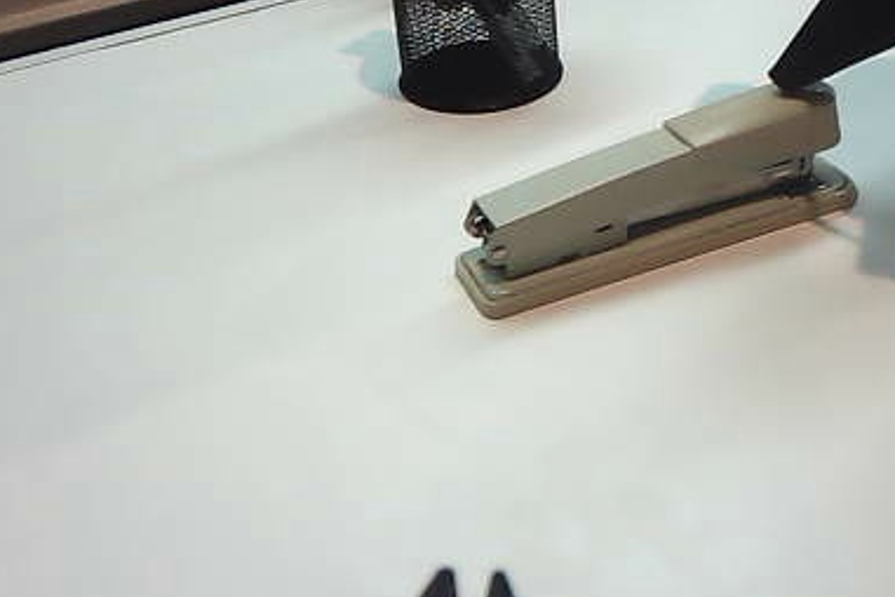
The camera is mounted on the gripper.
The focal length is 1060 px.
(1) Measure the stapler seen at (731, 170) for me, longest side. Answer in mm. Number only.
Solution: 152
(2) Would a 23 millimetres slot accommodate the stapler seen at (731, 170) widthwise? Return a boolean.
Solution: false
